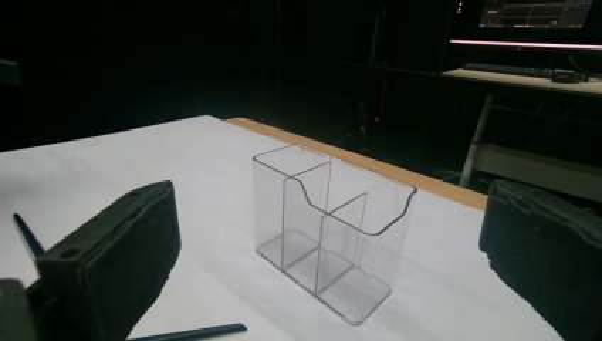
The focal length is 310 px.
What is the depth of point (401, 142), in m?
1.913
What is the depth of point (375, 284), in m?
0.231
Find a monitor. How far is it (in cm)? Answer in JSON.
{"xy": [517, 24], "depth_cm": 131.0}
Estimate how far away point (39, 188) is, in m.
0.403
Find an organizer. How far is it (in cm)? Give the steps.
Position in the image: (318, 195)
Opposite edges: (256, 208), (398, 261)
Size in the image = sqrt((398 - 256)^2 + (261 - 208)^2) = 152 px
Real size ≈ 13.1 cm
Depth = focal length * real size / size in the image = 310 * 13.1 / 152 = 26.7 cm
